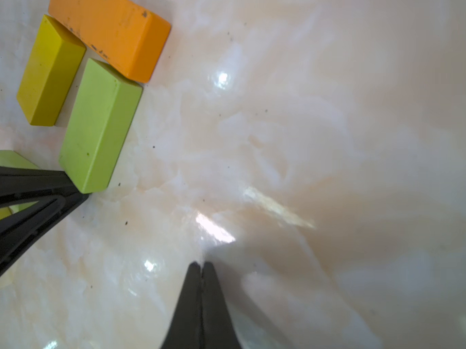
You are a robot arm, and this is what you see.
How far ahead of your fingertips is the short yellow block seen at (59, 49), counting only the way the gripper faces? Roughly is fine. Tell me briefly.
The short yellow block seen at (59, 49): 0.08 m.

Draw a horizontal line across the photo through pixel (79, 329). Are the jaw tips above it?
Yes.

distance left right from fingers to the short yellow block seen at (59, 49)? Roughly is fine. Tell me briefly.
Around 0.09 m left.

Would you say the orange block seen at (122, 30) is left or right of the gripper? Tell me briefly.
Left, that's it.

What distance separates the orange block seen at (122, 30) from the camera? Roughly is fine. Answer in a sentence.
It's roughly 0.10 m from the lens.

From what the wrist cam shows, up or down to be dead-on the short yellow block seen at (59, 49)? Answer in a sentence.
Shift up.

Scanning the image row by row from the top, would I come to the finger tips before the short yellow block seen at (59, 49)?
No.

